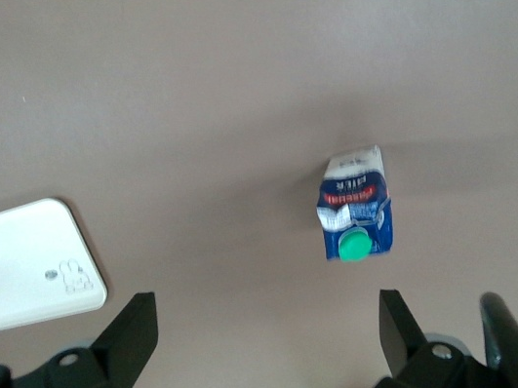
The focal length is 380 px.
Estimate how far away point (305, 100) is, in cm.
54.6
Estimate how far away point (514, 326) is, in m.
0.133
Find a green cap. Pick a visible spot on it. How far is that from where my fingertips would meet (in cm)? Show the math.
Where the fingertips would meet: at (268, 296), depth ~ 16.4 cm
Green cap: at (354, 245), depth ~ 37.9 cm
Ahead = object depth - fingertip depth = 37.9 - 16.4 = 21.5 cm
Right of the fingertips ~ 7.3 cm
Down from the fingertips ~ 2.6 cm
Straight-line distance = sqrt(ahead**2 + right**2 + down**2) = sqrt(21.5**2 + 7.3**2 + 2.6**2) = 22.9 cm
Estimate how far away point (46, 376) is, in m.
0.097
